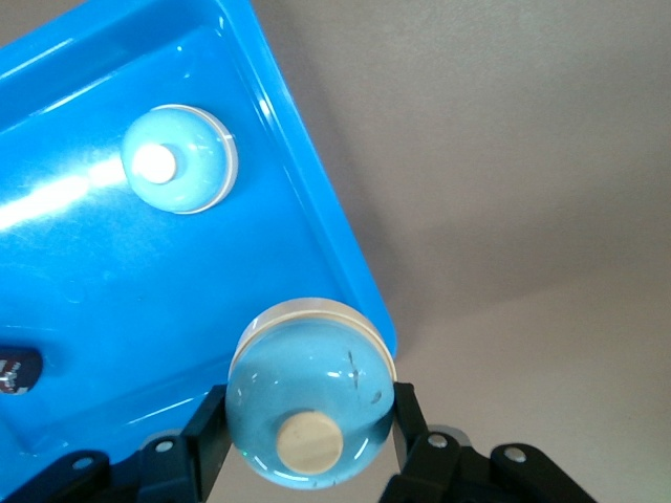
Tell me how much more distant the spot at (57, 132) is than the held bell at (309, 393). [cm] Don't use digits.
Twelve centimetres.
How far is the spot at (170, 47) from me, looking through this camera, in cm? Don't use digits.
Twenty-three centimetres.
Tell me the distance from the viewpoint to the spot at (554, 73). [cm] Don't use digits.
Twenty-three centimetres.
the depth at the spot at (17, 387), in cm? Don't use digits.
Twenty-seven centimetres.
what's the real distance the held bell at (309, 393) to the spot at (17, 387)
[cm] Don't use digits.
Twenty-six centimetres.
